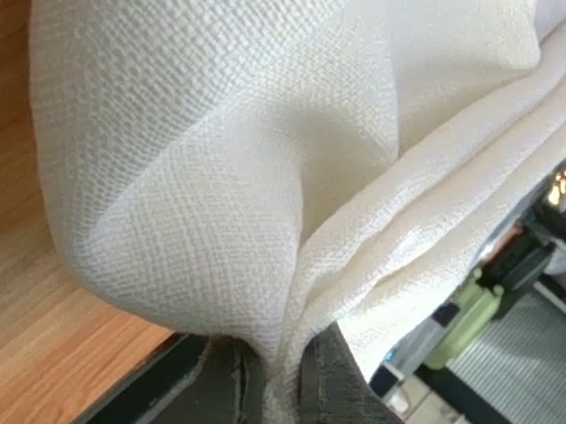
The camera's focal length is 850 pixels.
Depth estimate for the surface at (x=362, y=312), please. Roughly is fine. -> 15 centimetres
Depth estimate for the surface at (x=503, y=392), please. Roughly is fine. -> 422 centimetres
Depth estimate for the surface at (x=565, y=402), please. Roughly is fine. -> 422 centimetres
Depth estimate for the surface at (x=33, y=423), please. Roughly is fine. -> 18 centimetres
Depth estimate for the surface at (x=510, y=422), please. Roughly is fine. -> 413 centimetres
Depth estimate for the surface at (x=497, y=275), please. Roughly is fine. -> 422 centimetres
